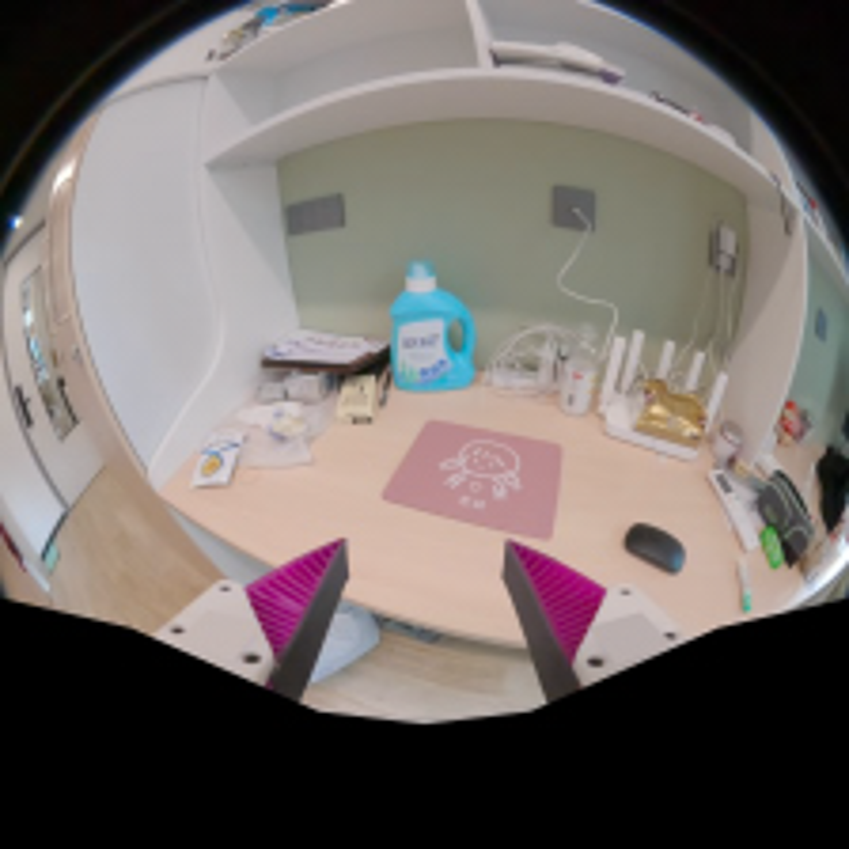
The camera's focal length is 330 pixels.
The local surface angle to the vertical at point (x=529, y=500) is 89 deg.
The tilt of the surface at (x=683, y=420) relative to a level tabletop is 58 deg.
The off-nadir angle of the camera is 53 deg.
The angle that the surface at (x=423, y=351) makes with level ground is 87 deg.
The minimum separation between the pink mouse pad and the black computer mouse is 116mm.
